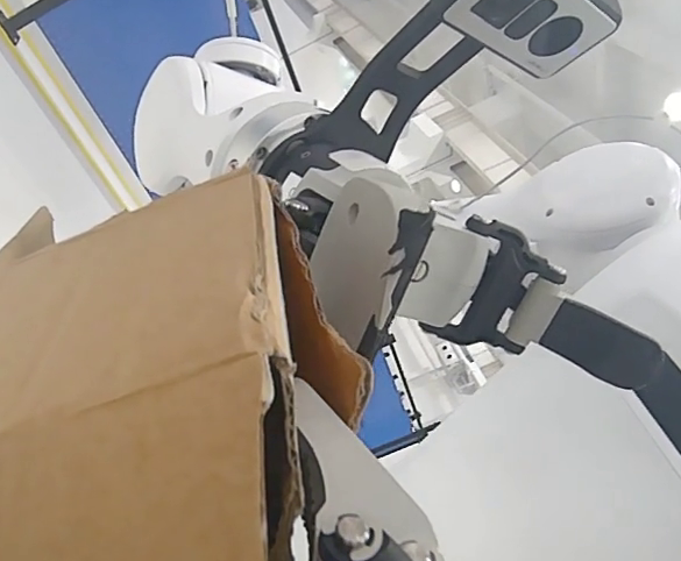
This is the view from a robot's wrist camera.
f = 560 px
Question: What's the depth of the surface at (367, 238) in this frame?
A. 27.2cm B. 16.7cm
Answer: B

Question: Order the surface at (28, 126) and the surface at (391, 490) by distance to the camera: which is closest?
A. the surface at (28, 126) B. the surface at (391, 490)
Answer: B

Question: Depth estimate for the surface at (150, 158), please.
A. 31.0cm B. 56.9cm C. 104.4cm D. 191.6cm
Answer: A

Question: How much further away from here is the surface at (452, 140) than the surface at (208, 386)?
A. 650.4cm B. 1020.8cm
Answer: A

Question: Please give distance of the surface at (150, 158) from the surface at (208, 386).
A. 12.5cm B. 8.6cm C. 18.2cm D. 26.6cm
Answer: D

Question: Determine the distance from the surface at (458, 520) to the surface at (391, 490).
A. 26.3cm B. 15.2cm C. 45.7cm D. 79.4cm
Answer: A

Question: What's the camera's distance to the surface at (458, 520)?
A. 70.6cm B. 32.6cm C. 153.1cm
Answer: B

